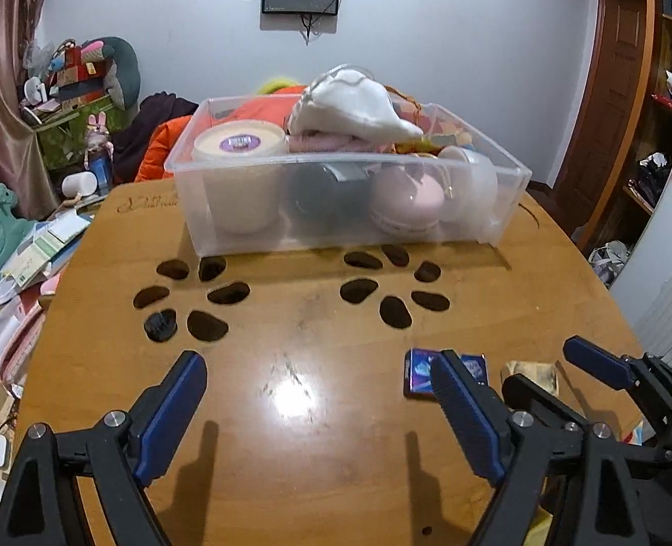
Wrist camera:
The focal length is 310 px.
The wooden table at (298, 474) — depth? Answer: 119mm.
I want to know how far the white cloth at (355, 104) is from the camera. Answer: 186mm.
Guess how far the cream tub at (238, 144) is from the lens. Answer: 193mm.
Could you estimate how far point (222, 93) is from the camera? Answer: 1490mm.
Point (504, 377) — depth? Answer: 160mm.
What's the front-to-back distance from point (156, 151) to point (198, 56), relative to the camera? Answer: 899mm.
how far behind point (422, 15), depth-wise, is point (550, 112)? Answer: 428mm.
